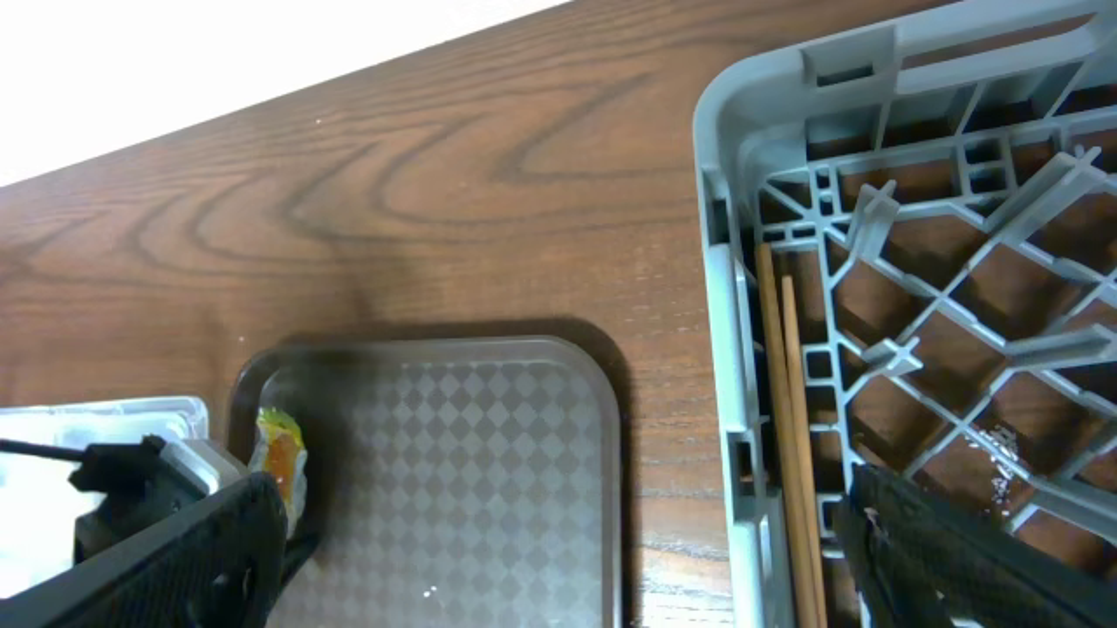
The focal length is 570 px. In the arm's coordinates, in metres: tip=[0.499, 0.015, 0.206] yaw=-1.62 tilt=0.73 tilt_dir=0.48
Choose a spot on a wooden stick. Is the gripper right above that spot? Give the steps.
Wooden stick: pixel (800, 546)
Where the gripper would land: (727, 451)
Gap right in the image ≈ 0.033 m
Gap up in the image ≈ -0.039 m
Image right, in the arm's axes = (cos(yaw), sin(yaw)) = (cos(-1.62), sin(-1.62)) = (-0.049, -0.999)
Image up, in the arm's axes = (-sin(yaw), cos(yaw)) = (0.999, -0.049)
Move = gap right × image right + gap up × image up = 0.033 × (-0.049, -0.999) + (-0.039) × (0.999, -0.049) = (-0.041, -0.031) m
Target = tip + move = (0.499, 0.015) + (-0.041, -0.031) = (0.458, -0.016) m
Length of the move = √((-0.041)² + (-0.031)²) = 0.051 m
Lined up (within 0.02 m)? 0.051 ≥ 0.02, so no
